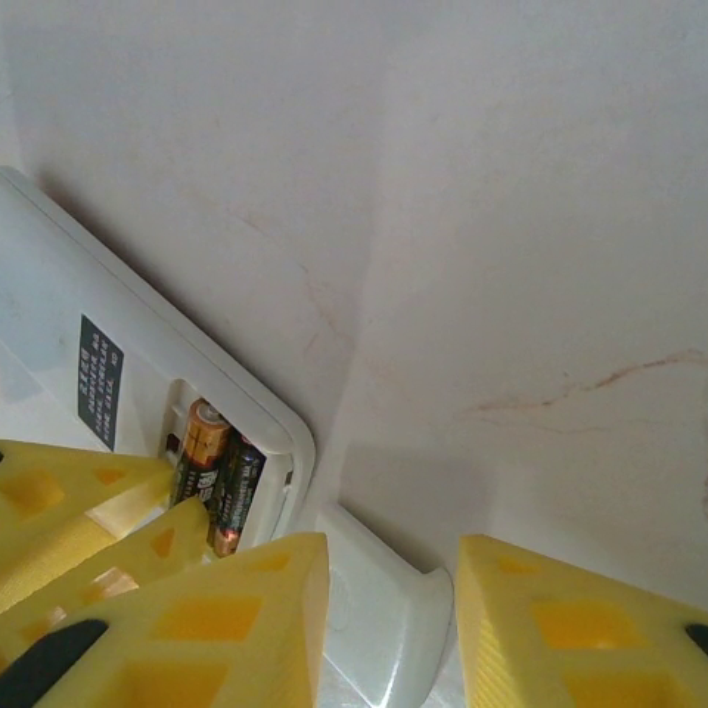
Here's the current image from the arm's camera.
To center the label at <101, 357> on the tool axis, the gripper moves 7 cm to the left and 1 cm up.
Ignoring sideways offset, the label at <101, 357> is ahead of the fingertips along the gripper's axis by 6 cm.
